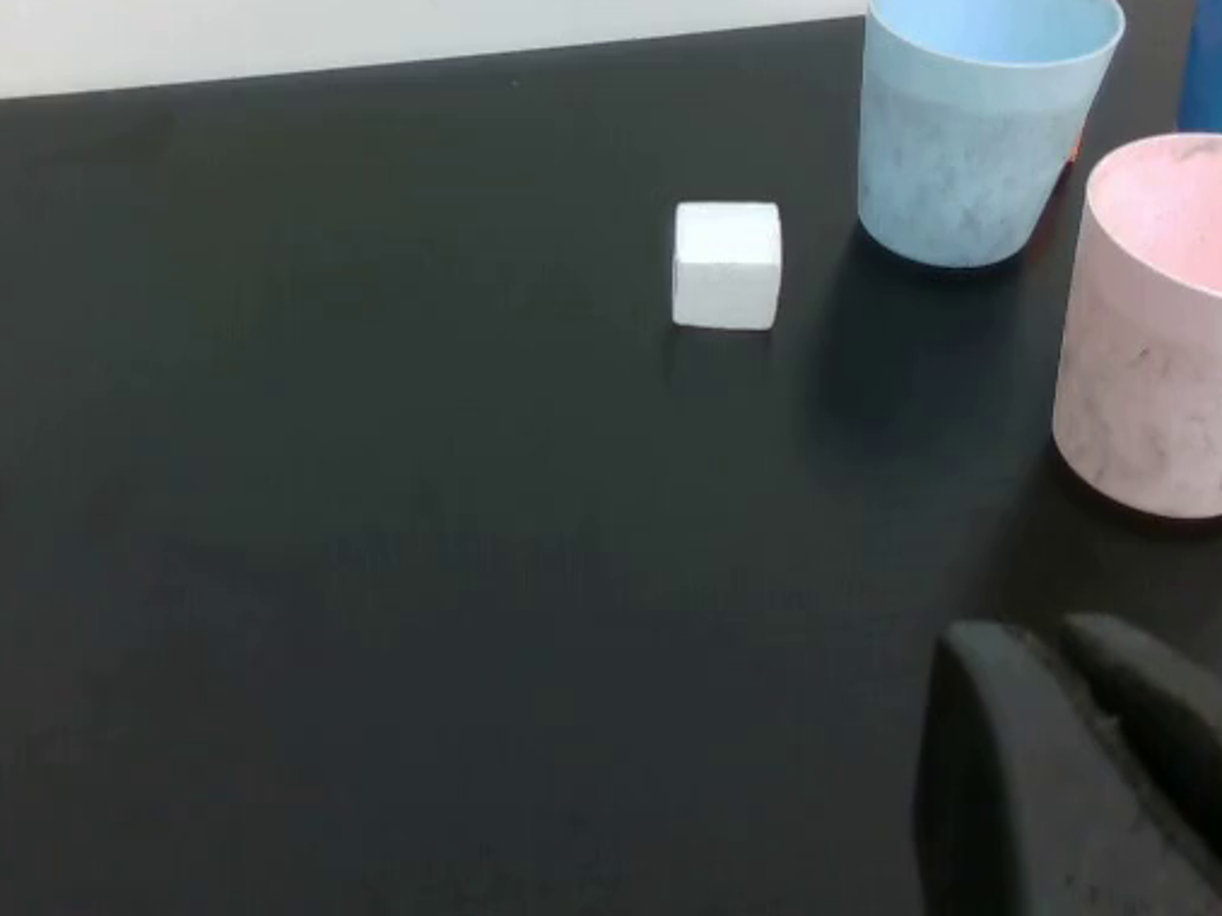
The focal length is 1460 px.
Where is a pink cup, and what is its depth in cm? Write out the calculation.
Pixel: (1148, 425)
Opposite edges: (1150, 138), (1150, 512)
Span in the image = 512 - 138 = 374 px
True span ≈ 10.6 cm
Distance from the camera = focal length × true span / span in the image = 1460 × 10.6 / 374 = 41.4 cm
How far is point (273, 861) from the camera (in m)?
0.34
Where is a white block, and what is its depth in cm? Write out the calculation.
Pixel: (726, 278)
Opposite edges: (726, 203), (726, 329)
Span in the image = 329 - 203 = 126 px
True span ≈ 4.3 cm
Distance from the camera = focal length × true span / span in the image = 1460 × 4.3 / 126 = 49.8 cm
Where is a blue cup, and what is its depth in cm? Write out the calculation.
Pixel: (972, 160)
Opposite edges: (863, 64), (1072, 149)
Span in the image = √((1072 - 863)² + (149 - 64)²) = 226 px
True span ≈ 7.7 cm
Distance from the camera = focal length × true span / span in the image = 1460 × 7.7 / 226 = 49.7 cm
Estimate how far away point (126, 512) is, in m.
0.43
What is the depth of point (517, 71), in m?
0.64
